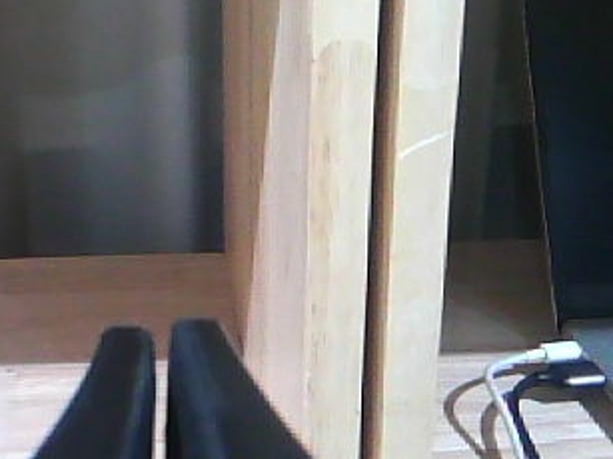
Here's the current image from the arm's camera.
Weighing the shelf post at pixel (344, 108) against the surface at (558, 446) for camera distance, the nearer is the shelf post at pixel (344, 108).
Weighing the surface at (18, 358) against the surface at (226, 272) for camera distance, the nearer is the surface at (18, 358).
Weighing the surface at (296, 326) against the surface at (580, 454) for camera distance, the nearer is the surface at (296, 326).
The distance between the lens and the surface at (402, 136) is 0.264 m.
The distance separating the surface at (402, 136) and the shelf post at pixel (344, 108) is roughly 0.017 m.
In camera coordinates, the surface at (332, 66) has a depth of 0.258 m.
